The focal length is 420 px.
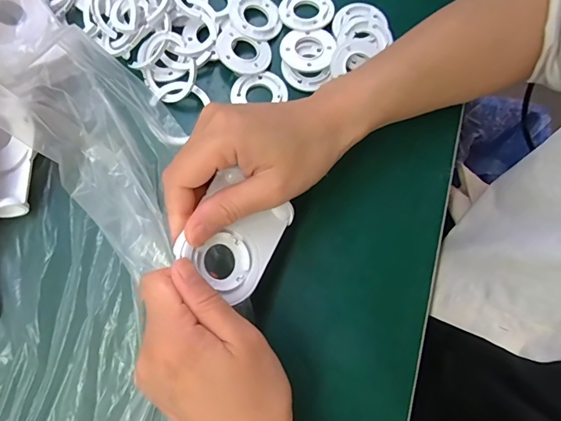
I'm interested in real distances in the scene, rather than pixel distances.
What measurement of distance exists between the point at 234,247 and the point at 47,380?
0.16 m

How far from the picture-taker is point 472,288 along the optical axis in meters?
0.33

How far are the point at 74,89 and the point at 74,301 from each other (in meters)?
0.16

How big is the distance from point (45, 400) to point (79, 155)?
177 mm

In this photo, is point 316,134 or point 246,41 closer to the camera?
point 316,134

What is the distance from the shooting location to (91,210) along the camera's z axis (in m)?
0.30

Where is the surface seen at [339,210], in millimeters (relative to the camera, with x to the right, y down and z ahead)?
(43, 0, 315)

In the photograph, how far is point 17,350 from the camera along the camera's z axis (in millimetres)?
278

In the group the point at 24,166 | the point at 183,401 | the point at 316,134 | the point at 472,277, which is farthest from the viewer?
the point at 472,277

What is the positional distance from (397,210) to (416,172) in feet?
0.10

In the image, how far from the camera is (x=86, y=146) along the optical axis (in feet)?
1.03

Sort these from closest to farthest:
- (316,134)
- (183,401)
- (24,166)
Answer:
(183,401) < (316,134) < (24,166)

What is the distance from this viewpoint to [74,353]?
0.28 m

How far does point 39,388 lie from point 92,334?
0.164 feet

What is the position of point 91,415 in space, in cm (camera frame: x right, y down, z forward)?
(-12.8, 13.9, 27.0)

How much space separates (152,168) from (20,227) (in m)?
0.11

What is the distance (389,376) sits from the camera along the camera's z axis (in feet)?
0.93

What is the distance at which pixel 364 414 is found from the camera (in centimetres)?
27.6

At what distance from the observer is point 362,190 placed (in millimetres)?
318

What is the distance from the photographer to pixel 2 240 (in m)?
0.30

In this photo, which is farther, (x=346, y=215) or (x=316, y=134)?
(x=346, y=215)

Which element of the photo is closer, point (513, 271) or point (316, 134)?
point (316, 134)

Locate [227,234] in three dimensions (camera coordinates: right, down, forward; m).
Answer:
(-0.033, 0.015, 0.252)
